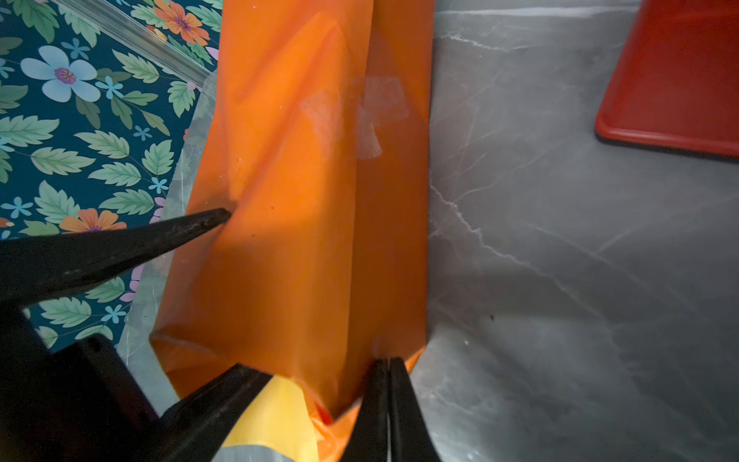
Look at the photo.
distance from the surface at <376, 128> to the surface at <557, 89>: 0.089 metres.
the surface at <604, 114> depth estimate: 0.095 metres.
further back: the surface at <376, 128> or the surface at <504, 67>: The surface at <504, 67>.
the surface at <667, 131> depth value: 0.084 metres.
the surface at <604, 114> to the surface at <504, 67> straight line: 0.064 metres.
